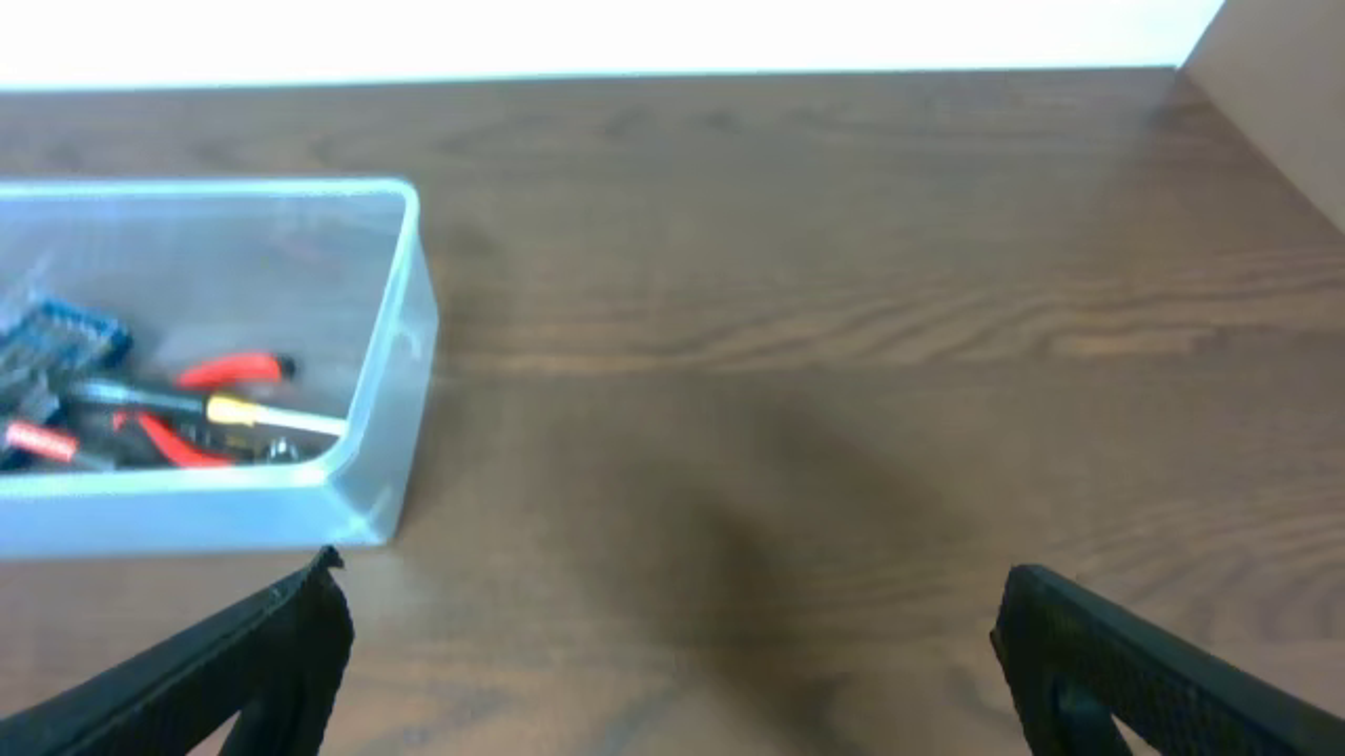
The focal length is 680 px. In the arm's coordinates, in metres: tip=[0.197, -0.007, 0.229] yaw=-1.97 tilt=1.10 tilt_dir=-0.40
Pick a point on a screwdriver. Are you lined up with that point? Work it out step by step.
Screwdriver: pixel (99, 389)
Where the gripper would land if lowered straight down: below the image
Gap right in the image ~ -0.317 m
Gap up in the image ~ 0.191 m
Image right, in the arm's axes = (cos(yaw), sin(yaw)) = (cos(-1.97), sin(-1.97)) = (-0.389, -0.921)
Image up, in the arm's axes = (-sin(yaw), cos(yaw)) = (0.921, -0.389)
Move = gap right * image right + gap up * image up = -0.317 * (-0.389, -0.921) + 0.191 * (0.921, -0.389) = (0.299, 0.218) m
Target = tip + move = (0.197, -0.007) + (0.299, 0.218) = (0.496, 0.211) m
Length of the move = sqrt(0.299**2 + 0.218**2) = 0.370 m
Lined up (within 0.02 m)? 0.370 >= 0.02, so no
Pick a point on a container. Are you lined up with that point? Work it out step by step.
Container: pixel (236, 265)
Where the gripper would land if lowered straight down: below the image
Gap right in the image ~ -0.262 m
Gap up in the image ~ 0.271 m
Image right, in the arm's axes = (cos(yaw), sin(yaw)) = (cos(-1.97), sin(-1.97)) = (-0.389, -0.921)
Image up, in the arm's axes = (-sin(yaw), cos(yaw)) = (0.921, -0.389)
Move = gap right * image right + gap up * image up = -0.262 * (-0.389, -0.921) + 0.271 * (0.921, -0.389) = (0.352, 0.136) m
Target = tip + move = (0.197, -0.007) + (0.352, 0.136) = (0.549, 0.129) m
Length of the move = sqrt(0.352**2 + 0.136**2) = 0.377 m
Lined up (within 0.02 m)? 0.377 >= 0.02, so no
